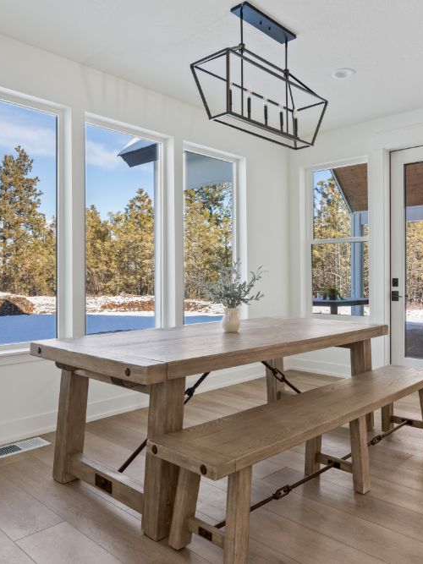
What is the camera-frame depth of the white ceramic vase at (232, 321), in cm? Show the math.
Edges: (231, 307), (231, 333)
Actual size across the view: about 15.5 cm
Size in pixels = 333 - 307 = 26 px
Focal length: about 470 px
Distance = focal length * actual size / size in pixels = 470 * 15.5 / 26 = 280.2 cm
